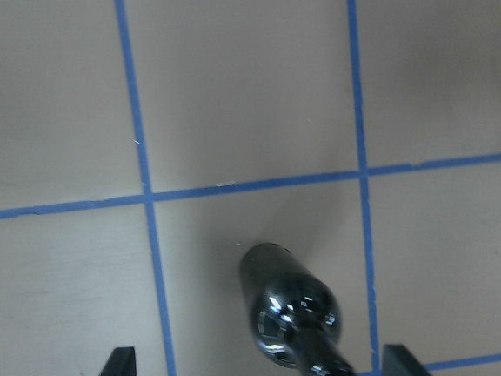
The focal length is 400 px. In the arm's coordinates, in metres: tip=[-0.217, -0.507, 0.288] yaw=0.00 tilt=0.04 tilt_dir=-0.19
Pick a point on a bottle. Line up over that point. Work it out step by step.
Bottle: at (293, 309)
Spot straight below the gripper: (224, 231)
Error right in the image: about 0.043 m
Error up in the image: about -0.031 m
Image right, in the arm's axes = (cos(yaw), sin(yaw)) = (cos(0.00), sin(0.00)) = (1.000, 0.000)
Image up, in the arm's axes = (-sin(yaw), cos(yaw)) = (0.000, 1.000)
Move = error right * image right + error up * image up = 0.043 * (1.000, 0.000) + (-0.031) * (0.000, 1.000) = (0.043, -0.031) m
Target = tip + move = (-0.217, -0.507) + (0.043, -0.031) = (-0.174, -0.538) m
Distance to move = sqrt(0.043^2 + (-0.031)^2) = 0.053 m
Lined up before the move (within 0.02 m)? 0.053 >= 0.02, so no
